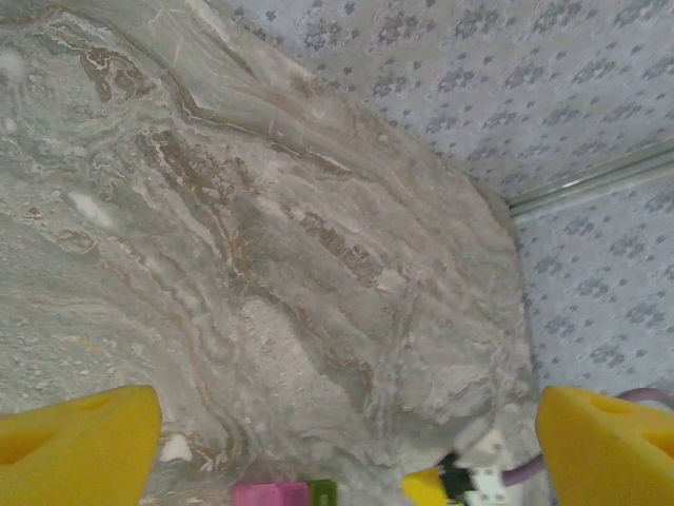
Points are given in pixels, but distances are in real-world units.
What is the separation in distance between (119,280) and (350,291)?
0.228 metres

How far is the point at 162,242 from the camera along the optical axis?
1.053 feet

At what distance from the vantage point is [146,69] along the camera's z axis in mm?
350

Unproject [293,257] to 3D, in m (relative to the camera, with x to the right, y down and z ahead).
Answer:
(-0.048, 0.004, 0.405)

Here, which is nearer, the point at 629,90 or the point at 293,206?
the point at 293,206

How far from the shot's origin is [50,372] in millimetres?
251

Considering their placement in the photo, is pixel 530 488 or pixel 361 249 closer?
pixel 361 249

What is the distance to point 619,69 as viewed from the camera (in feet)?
1.715

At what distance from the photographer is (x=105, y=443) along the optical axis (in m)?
0.074

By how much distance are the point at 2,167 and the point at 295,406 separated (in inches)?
10.96

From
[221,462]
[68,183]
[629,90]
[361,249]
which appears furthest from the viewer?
[629,90]

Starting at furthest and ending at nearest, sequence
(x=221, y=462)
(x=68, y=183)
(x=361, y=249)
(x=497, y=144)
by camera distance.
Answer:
1. (x=497, y=144)
2. (x=361, y=249)
3. (x=221, y=462)
4. (x=68, y=183)

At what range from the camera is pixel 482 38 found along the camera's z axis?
1.578 ft

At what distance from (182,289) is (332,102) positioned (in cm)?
30.6

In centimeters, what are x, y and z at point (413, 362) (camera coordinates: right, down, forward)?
(8.4, 12.7, 48.6)

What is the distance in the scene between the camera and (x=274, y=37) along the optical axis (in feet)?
1.565

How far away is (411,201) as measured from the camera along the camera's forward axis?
570 millimetres

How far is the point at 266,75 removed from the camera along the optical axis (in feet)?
1.462

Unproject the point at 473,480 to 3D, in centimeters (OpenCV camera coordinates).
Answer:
(7.7, 13.2, 24.0)

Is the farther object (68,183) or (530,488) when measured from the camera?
(530,488)

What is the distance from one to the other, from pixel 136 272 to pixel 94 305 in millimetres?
36

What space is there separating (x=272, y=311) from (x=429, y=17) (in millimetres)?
362

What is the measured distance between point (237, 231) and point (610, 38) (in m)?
0.484
